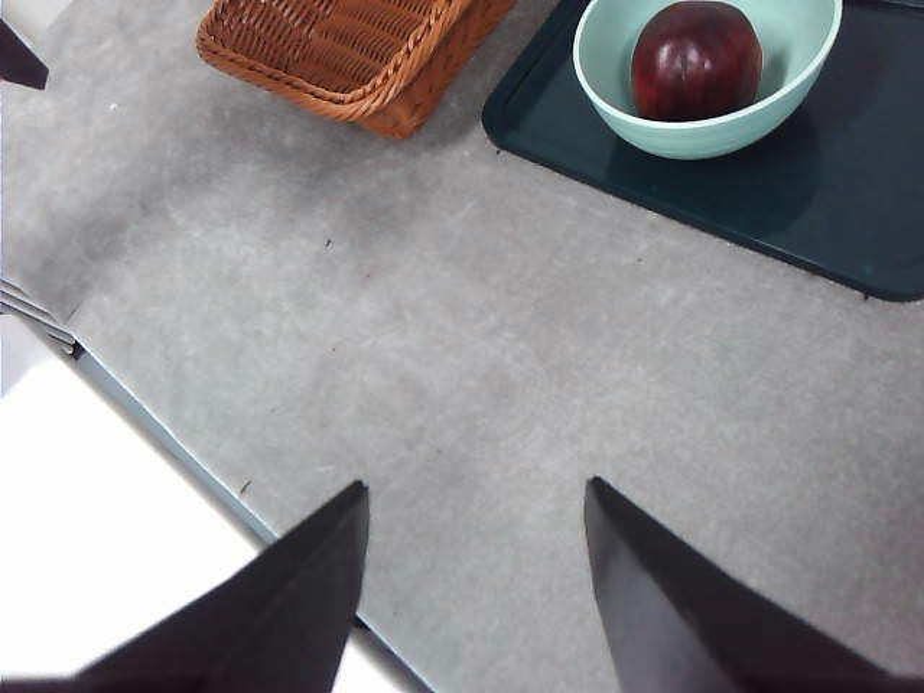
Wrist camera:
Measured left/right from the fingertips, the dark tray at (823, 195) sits 0.168 metres to the right.
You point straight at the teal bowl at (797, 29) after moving 0.157 metres to the right and 0.100 metres up.
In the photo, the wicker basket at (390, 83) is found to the left of the gripper.
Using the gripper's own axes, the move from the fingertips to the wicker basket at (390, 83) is 0.047 metres to the left, 0.076 metres up and 0.289 metres forward.
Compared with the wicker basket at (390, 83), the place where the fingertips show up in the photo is lower.
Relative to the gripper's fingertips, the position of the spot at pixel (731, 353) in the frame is higher.
